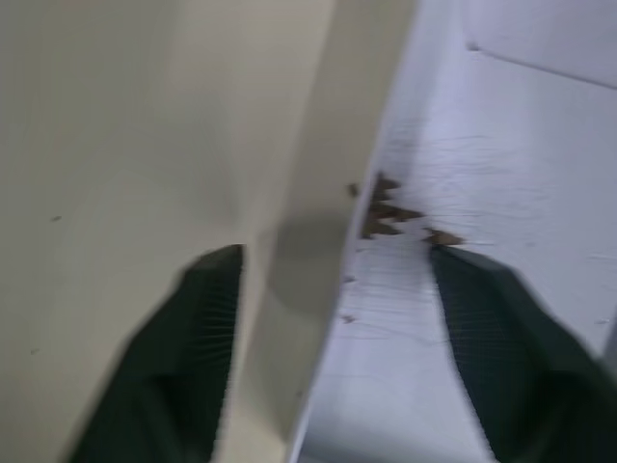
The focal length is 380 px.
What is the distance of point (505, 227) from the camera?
4.23 inches

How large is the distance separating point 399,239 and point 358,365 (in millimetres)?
38

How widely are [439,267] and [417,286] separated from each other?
1.8 centimetres

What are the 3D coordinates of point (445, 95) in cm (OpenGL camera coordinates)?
(4.0, 3.8, -10.5)

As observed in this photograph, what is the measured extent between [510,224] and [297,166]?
2.47 inches

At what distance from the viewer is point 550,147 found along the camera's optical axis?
0.107 meters

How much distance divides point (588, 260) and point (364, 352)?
6.9 centimetres

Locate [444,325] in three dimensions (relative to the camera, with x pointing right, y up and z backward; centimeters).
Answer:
(3.4, -2.2, -9.0)

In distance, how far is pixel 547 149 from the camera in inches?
4.21

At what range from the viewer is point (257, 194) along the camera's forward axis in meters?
0.110

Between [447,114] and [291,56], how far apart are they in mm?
47

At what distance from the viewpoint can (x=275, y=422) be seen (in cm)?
11.1

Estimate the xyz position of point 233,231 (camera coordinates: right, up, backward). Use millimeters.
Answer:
(-20, 0, -110)

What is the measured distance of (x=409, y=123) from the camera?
105 mm

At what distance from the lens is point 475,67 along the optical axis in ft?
0.347

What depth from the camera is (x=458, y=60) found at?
0.105m

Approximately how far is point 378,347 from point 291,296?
0.094ft

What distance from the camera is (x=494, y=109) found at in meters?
0.106
